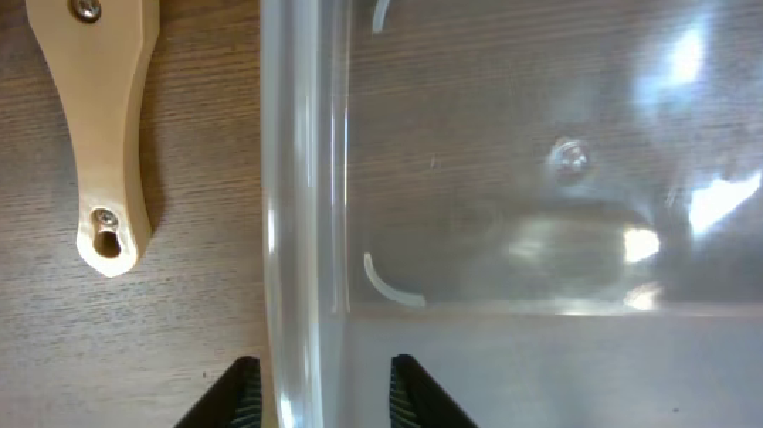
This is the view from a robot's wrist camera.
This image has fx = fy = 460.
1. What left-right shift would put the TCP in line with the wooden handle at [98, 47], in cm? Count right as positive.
-7.0
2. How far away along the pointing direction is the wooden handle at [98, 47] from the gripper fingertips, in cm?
7.9
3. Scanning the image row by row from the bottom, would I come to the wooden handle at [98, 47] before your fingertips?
no
